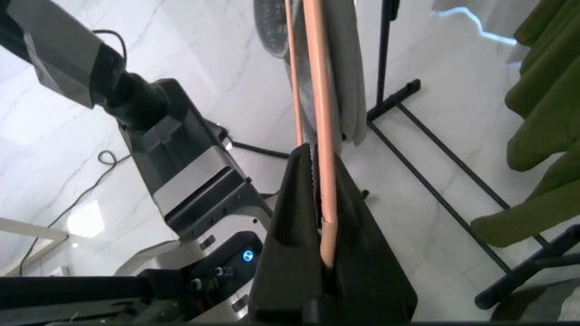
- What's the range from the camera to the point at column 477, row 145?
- Maybe 1058 millimetres.
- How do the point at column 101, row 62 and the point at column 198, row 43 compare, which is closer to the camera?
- the point at column 101, row 62
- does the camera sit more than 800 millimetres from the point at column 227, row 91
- yes
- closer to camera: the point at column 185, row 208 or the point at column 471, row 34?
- The point at column 185, row 208 is closer.
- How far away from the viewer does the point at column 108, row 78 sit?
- The depth is 433 millimetres.
